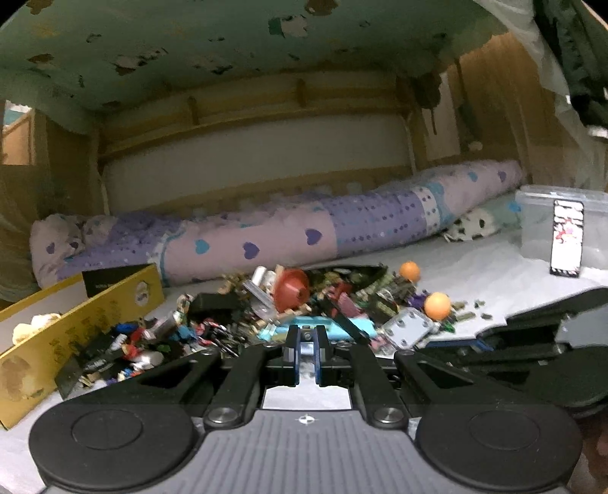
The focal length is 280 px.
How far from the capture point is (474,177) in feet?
2.595

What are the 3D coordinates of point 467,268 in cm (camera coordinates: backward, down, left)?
(-54.6, 0.8, -34.6)

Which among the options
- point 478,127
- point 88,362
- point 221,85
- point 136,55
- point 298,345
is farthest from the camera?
point 221,85

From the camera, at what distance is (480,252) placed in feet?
2.052

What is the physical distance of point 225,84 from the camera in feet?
4.398

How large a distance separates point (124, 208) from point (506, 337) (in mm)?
1839

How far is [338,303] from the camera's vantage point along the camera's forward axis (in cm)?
38.5

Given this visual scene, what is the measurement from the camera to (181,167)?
1.451 metres

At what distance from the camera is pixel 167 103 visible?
129.1 cm

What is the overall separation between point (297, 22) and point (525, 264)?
102.5 centimetres

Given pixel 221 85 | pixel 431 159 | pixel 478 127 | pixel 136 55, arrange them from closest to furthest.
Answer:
pixel 136 55, pixel 478 127, pixel 221 85, pixel 431 159

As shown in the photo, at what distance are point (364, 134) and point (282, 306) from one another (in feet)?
4.922

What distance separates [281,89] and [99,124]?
1119 mm

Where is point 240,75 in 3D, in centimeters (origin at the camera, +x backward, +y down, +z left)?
(-118.5, -96.6, 34.6)

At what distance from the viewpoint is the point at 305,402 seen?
0.872ft

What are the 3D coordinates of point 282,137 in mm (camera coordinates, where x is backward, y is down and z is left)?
(-1511, -729, 146)

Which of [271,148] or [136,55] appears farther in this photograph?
[271,148]

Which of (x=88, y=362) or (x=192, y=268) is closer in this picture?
(x=88, y=362)

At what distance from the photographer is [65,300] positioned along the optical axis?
1.924 feet

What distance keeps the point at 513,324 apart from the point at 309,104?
5.345ft

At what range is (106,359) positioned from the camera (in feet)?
1.028

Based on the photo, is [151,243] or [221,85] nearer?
[151,243]

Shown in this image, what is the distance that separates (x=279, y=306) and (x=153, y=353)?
19.6 centimetres
